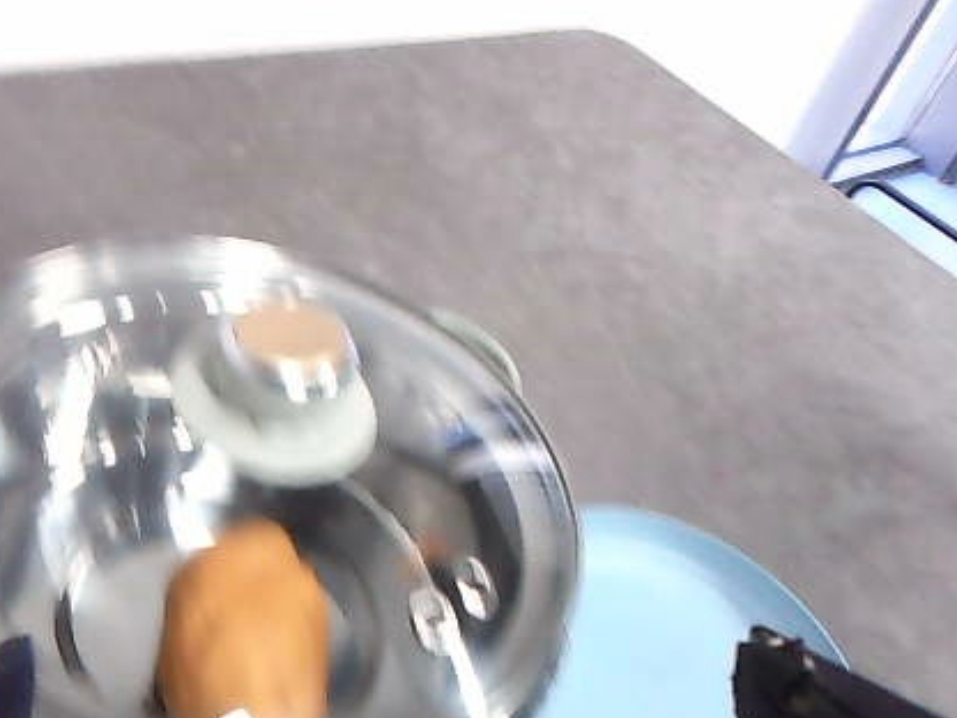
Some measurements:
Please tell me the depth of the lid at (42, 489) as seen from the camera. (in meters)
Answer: 0.393m.
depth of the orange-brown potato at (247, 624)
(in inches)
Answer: 14.6in.
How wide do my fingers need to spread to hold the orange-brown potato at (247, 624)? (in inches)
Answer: 2.3in.
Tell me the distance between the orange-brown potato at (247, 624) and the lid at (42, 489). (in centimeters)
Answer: 9.5cm.
